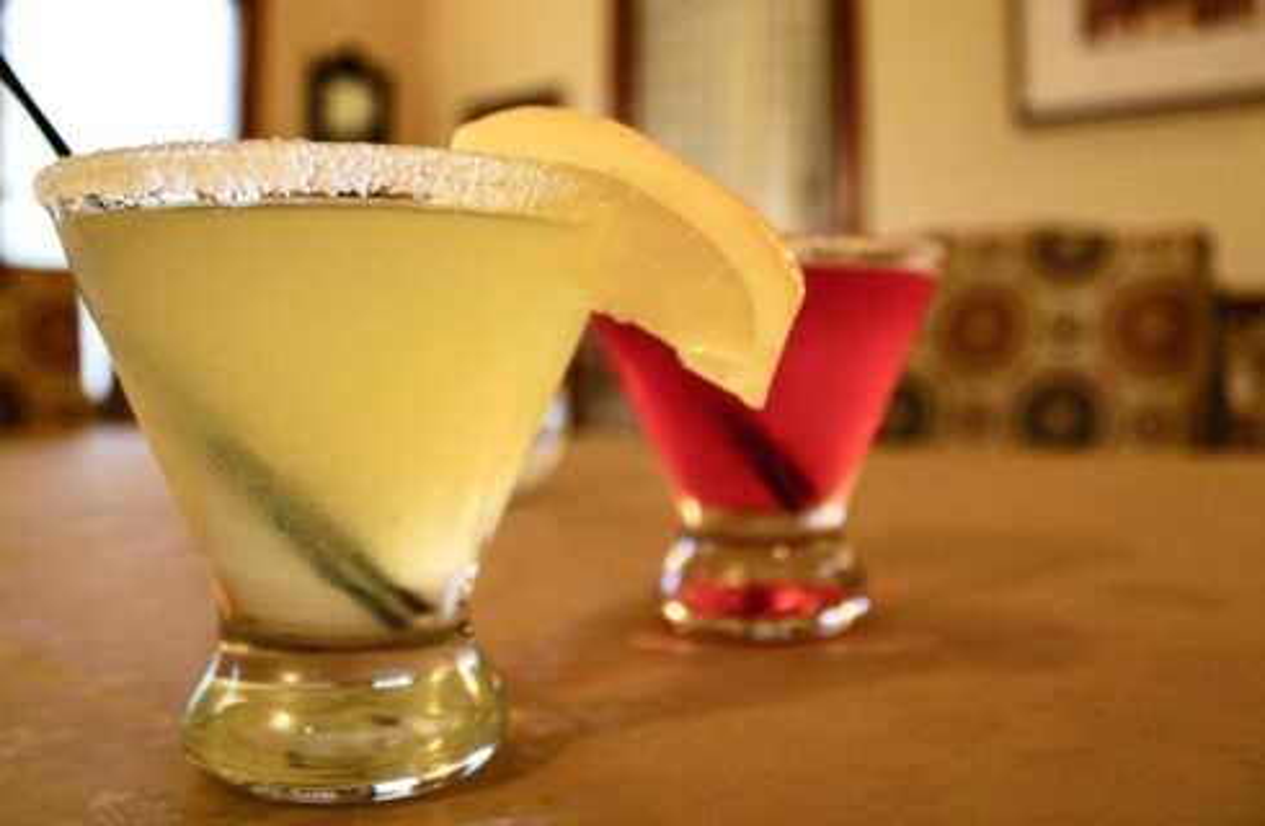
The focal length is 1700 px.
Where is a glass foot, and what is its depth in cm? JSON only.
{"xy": [344, 721], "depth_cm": 31.3}
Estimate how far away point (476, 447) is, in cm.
32.8
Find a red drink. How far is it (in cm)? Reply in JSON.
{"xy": [778, 445], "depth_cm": 41.7}
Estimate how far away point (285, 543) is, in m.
0.318
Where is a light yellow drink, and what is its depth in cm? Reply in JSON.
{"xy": [383, 401], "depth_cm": 31.3}
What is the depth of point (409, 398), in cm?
31.5
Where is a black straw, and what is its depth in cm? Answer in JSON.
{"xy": [768, 460], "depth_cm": 41.8}
